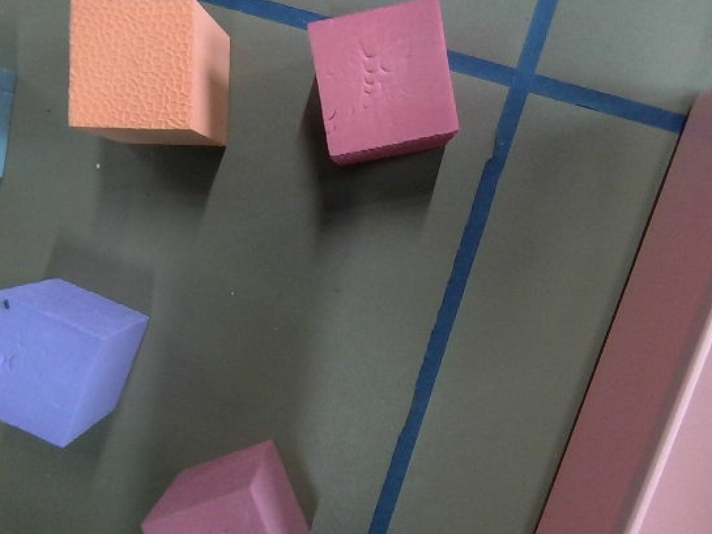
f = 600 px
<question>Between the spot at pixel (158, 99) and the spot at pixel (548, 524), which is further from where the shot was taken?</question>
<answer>The spot at pixel (548, 524)</answer>
